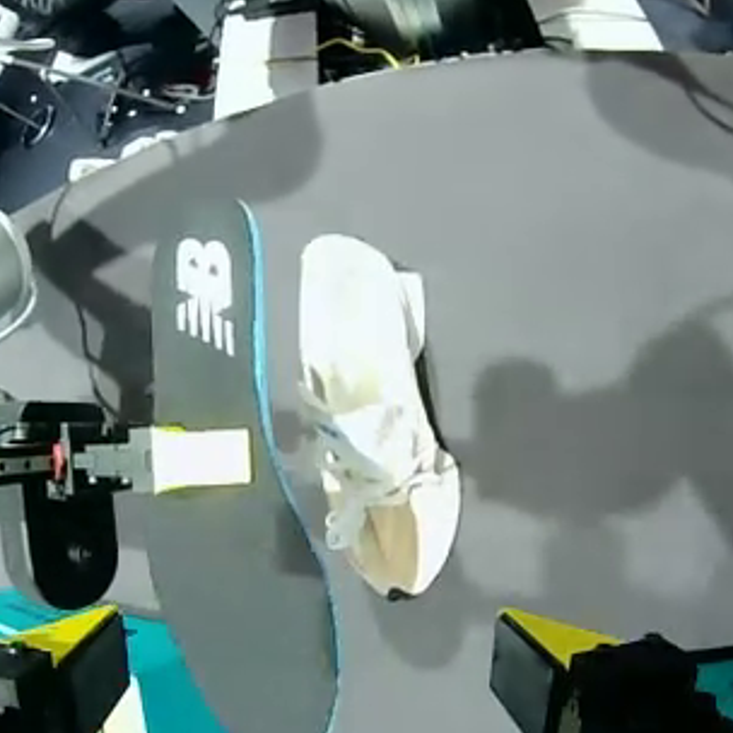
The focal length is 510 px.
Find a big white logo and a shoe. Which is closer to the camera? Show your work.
Big white logo: pixel (201, 261), depth ≈ 21.8 cm
Shoe: pixel (389, 478), depth ≈ 35.1 cm
Depths: 21.8 < 35.1
Closer: big white logo
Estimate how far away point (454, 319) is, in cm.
43.4
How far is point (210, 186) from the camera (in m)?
0.539
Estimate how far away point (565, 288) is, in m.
0.399
